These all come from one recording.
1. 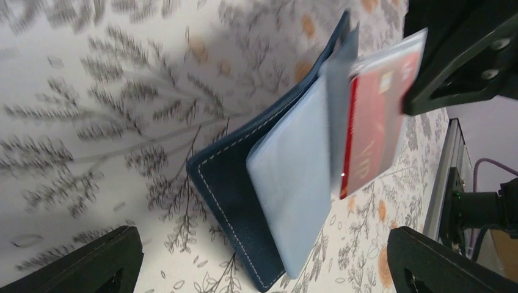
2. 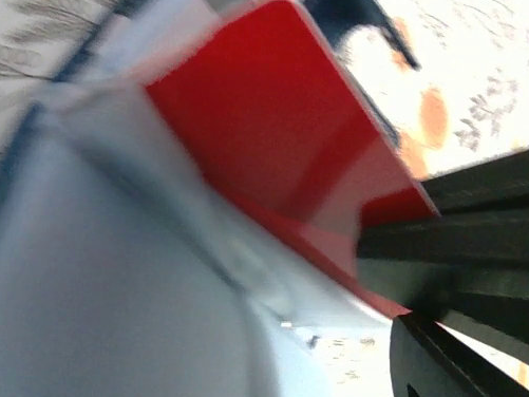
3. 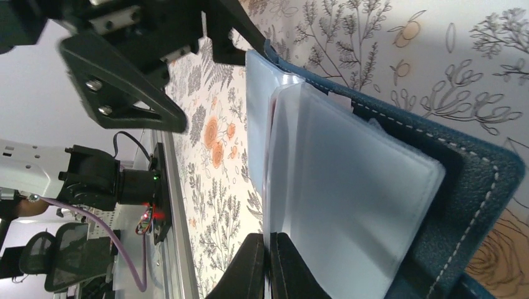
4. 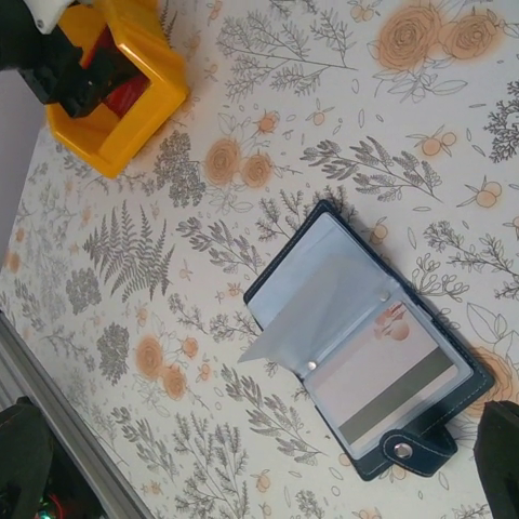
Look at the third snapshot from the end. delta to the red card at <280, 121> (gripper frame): Right: 0 cm, then up: 5 cm, then back: 1 cm.
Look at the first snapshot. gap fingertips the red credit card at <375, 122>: 10 cm.
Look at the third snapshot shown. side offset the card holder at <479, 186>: Right: 5 cm.
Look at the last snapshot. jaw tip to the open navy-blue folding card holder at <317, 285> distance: 19 cm.
